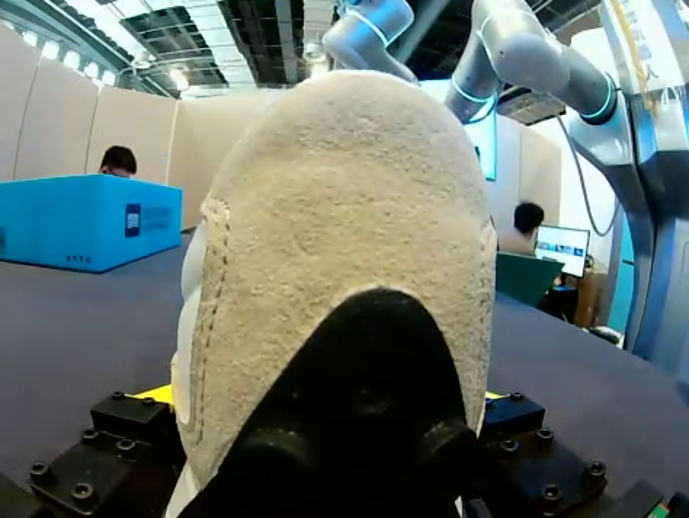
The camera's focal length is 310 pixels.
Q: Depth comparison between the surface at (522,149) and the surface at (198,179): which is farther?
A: surface at (198,179)
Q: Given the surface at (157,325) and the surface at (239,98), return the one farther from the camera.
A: surface at (239,98)
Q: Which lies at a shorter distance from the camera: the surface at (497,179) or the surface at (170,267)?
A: surface at (170,267)
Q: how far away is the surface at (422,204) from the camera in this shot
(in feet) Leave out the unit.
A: 0.2
